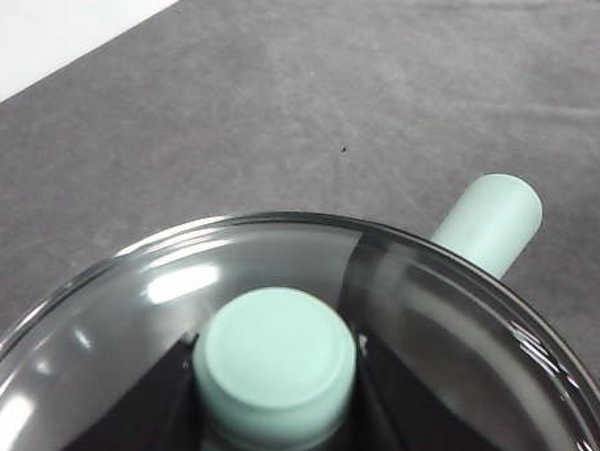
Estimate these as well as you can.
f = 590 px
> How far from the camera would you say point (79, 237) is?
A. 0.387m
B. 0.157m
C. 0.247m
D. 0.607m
A.
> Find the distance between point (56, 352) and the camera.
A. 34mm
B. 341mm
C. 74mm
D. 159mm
D.
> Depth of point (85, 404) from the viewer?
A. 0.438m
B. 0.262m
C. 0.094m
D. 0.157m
D.
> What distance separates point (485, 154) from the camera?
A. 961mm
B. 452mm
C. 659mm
B.
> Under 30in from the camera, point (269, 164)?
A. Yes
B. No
A.
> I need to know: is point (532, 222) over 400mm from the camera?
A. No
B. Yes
A.
